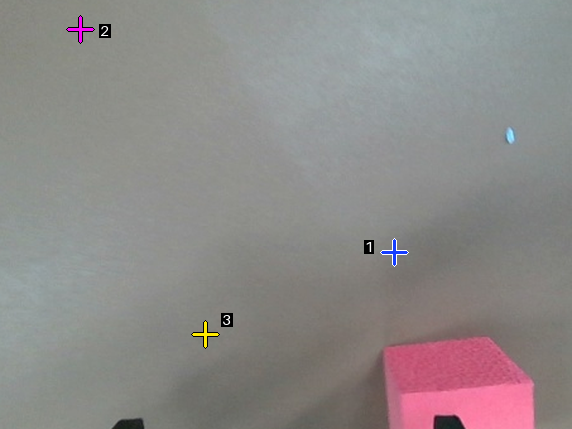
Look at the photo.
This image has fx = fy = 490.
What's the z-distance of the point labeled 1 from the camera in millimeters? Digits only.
261

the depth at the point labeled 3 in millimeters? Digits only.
274

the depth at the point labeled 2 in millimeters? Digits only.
265

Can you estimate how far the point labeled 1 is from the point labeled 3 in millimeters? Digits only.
115

